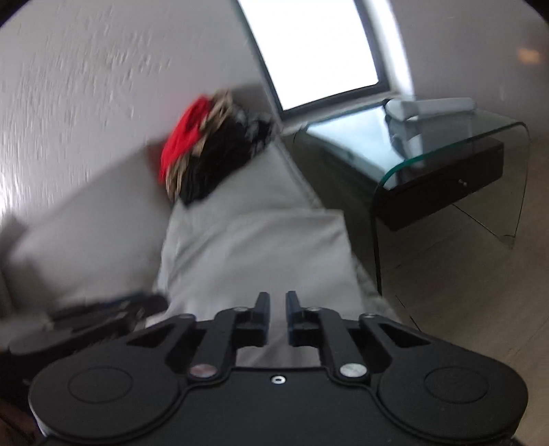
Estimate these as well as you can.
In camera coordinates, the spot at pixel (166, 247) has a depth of 42.2 cm.
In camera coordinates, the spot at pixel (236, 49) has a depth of 55.9 cm.
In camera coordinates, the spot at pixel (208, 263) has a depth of 25.2 cm.
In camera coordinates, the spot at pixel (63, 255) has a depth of 58.4 cm.
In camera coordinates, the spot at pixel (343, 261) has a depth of 20.8 cm.
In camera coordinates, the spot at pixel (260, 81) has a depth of 62.4 cm.
